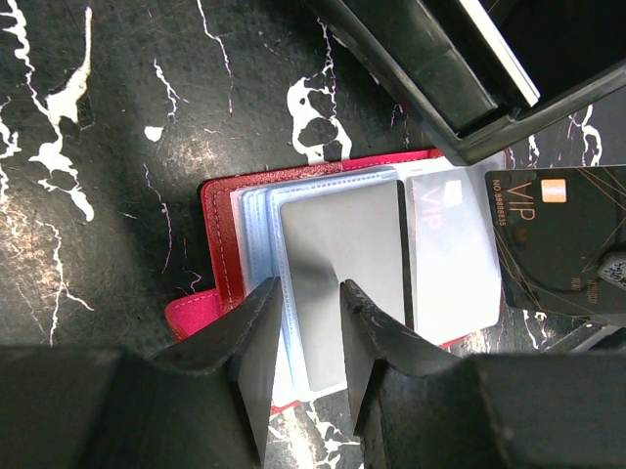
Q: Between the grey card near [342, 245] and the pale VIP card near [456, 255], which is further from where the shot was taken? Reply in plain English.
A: Looking at the pale VIP card near [456, 255] and the grey card near [342, 245], the one further back is the pale VIP card.
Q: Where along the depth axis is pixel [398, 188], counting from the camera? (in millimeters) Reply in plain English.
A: From the lens, pixel [398, 188] is about 163 mm away.
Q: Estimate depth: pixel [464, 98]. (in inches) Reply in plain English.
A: Pixel [464, 98] sits 5.2 in from the camera.
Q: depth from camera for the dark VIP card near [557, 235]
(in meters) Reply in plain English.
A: The dark VIP card near [557, 235] has a depth from the camera of 0.165 m.
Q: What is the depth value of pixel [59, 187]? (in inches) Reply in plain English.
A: The distance between the lens and pixel [59, 187] is 4.7 in.
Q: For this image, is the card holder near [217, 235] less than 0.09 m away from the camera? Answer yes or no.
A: no
